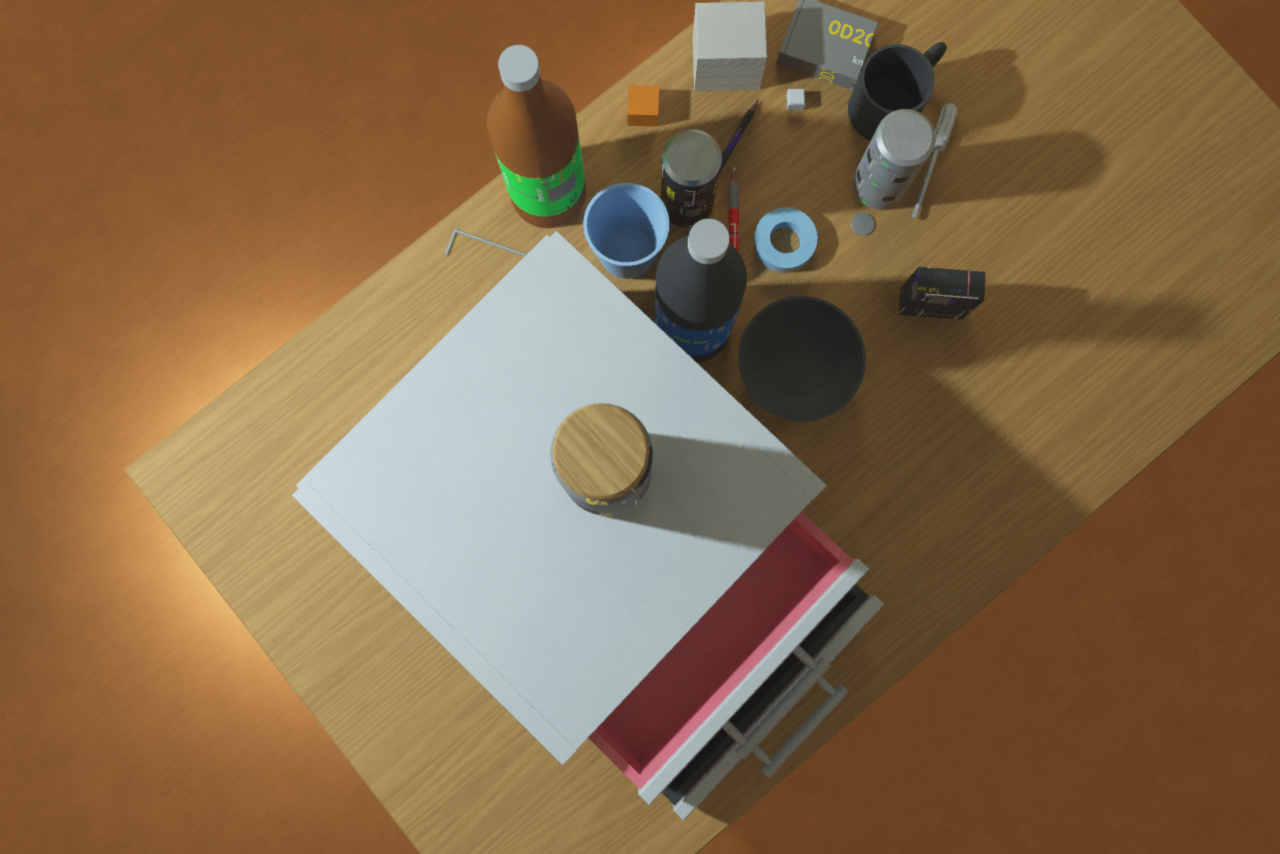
What depth does the camera see the cup at <626, 228> at?
Answer:
roughly 1.23 m
What's the camera's distance to the bowl at <802, 358>?
Answer:
roughly 1.21 m
What's the distance to the cube at <643, 105> from the camera position?
Answer:
roughly 1.22 m
